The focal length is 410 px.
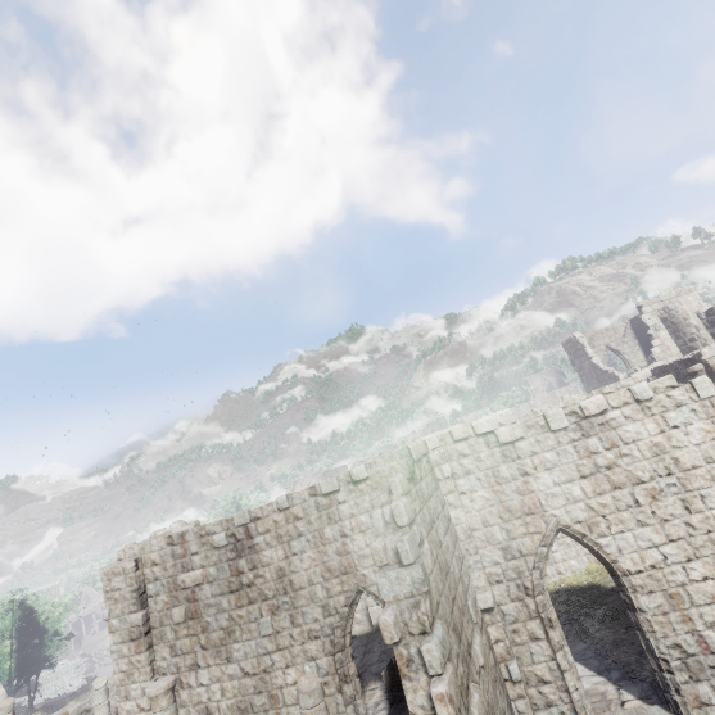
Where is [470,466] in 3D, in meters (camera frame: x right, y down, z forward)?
(2.87, 2.78, 10.72)

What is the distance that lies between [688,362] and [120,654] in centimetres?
2074

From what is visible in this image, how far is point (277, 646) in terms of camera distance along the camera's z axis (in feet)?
37.6

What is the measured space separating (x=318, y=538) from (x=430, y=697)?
248 inches

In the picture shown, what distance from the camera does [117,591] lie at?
12.7 meters

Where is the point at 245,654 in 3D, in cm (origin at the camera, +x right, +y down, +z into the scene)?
(-311, 817, 1165)

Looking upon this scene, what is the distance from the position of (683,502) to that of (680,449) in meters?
1.12

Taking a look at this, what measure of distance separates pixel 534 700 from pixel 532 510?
13.0ft

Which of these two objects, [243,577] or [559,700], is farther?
[243,577]

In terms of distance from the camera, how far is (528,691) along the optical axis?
377 inches

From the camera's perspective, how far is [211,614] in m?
12.1

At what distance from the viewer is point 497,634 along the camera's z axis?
9.65 m

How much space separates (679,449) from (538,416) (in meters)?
2.92

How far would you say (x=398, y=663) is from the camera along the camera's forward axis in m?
5.92

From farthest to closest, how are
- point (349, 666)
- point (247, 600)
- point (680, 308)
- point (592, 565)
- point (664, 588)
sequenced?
point (680, 308), point (592, 565), point (247, 600), point (349, 666), point (664, 588)

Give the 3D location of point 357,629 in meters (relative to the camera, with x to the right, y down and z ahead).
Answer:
(-0.04, 12.86, 20.07)

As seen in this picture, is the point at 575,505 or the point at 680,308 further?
the point at 680,308

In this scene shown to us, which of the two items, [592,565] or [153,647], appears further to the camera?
[592,565]

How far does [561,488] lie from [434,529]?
3736mm

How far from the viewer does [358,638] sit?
62.3 ft

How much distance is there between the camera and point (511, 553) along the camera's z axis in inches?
397

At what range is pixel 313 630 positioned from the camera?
11.2 meters

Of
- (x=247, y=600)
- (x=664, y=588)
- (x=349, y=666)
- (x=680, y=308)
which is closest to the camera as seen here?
(x=664, y=588)
